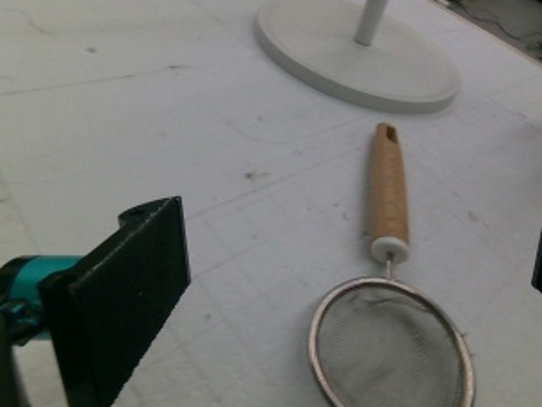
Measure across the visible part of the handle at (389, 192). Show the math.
Physical size ≈ 1.9 cm
Opposite edges: (371, 192), (405, 192)
Size in the image = 405 − 371 = 34 px
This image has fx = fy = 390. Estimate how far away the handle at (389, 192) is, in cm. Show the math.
Distance = focal length × physical size / size in the image = 390 × 1.9 / 34 = 21.8 cm
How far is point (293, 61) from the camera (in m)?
0.317
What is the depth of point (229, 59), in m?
0.311
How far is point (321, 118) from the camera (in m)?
0.288
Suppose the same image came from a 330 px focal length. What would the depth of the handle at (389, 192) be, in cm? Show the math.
Distance = focal length × physical size / size in the image = 330 × 1.9 / 34 = 18.4 cm
